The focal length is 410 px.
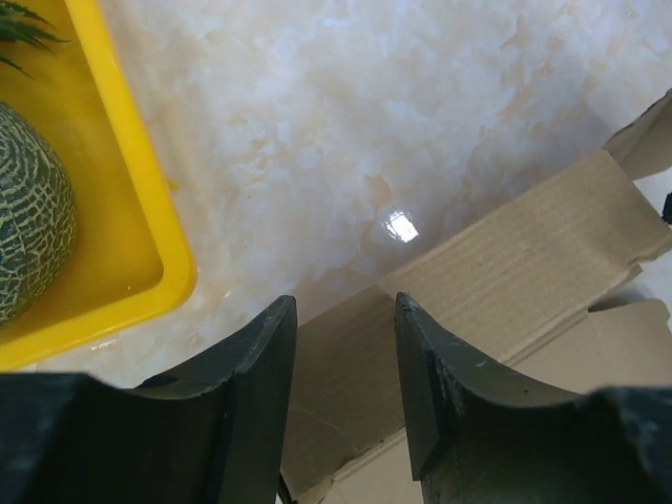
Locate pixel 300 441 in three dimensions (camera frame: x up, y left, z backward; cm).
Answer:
(-6.4, 1.4, -13.9)

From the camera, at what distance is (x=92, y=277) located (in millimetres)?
221

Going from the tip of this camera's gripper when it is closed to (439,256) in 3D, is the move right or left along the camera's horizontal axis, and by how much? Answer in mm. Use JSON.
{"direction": "right", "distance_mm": 36}

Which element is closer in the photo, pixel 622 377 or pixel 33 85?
pixel 33 85

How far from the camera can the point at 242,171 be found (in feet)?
0.78

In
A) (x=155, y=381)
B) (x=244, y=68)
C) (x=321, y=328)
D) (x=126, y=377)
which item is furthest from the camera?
(x=244, y=68)

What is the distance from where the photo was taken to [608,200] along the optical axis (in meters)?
0.16

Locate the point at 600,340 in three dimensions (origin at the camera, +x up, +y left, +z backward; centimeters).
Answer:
(-5.3, -15.6, -24.6)

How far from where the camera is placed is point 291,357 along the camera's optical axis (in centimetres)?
13.6

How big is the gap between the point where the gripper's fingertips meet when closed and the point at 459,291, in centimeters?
4.3

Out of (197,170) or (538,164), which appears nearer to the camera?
(197,170)

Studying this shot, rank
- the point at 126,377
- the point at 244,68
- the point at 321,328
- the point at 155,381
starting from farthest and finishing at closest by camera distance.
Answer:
1. the point at 244,68
2. the point at 126,377
3. the point at 321,328
4. the point at 155,381

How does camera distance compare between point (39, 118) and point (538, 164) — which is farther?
point (538, 164)

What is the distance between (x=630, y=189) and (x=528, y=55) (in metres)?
0.14

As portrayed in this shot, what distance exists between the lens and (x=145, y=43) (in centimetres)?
23.7

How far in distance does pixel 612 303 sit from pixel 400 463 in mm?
164

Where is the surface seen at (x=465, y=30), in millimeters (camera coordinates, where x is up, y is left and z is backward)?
(141, -79, -259)

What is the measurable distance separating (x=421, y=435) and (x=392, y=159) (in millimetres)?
181

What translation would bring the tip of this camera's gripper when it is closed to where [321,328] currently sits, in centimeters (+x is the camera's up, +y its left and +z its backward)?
(-0.8, 0.8, 0.0)

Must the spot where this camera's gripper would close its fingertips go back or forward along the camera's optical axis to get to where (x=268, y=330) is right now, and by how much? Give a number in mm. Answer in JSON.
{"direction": "back", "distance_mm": 41}

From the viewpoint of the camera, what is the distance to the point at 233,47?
24.2 cm

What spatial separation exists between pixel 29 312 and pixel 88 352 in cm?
3.5

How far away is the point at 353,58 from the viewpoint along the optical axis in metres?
0.25

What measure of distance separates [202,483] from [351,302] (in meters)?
0.09

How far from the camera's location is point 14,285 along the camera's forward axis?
152 mm

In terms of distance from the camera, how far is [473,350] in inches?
3.68

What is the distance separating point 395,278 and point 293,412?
60 millimetres
